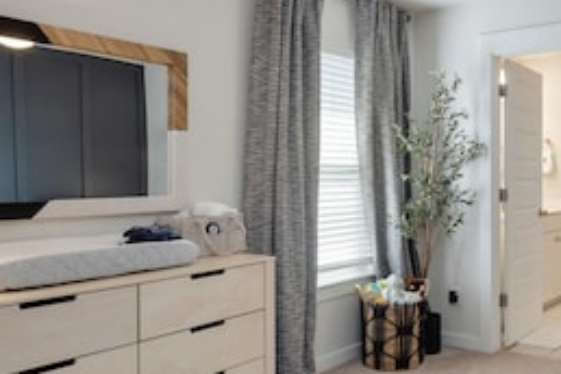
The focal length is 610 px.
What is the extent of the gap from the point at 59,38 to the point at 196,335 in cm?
130

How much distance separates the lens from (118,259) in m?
2.41

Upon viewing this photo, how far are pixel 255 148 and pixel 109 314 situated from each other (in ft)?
4.01

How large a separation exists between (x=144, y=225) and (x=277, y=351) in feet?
3.14

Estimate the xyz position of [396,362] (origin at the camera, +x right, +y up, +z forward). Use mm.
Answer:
(717, -1064, 3638)

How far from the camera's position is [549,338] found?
13.6 ft

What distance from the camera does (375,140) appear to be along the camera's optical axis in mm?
3940

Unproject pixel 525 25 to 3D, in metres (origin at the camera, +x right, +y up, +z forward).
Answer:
(1.57, 1.05, 3.65)

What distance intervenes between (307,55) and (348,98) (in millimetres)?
554

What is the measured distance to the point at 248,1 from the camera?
3352 mm

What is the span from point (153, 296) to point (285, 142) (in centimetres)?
118

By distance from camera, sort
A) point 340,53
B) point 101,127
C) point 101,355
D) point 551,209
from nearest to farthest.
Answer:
point 101,355 → point 101,127 → point 340,53 → point 551,209

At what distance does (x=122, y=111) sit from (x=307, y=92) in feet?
3.38

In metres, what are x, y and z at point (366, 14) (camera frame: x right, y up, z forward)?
(0.56, 1.11, 3.83)

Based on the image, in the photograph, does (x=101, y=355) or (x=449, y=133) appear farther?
(x=449, y=133)

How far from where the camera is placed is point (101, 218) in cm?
287

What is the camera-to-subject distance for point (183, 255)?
8.55 feet

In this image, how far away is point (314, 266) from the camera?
3467 millimetres

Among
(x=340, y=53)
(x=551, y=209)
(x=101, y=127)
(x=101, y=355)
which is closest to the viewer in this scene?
(x=101, y=355)

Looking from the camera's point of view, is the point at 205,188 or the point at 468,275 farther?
the point at 468,275

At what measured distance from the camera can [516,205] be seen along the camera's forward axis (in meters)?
4.05

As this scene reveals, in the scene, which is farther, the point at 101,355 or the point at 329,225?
the point at 329,225

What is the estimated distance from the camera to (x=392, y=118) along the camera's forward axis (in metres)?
4.02
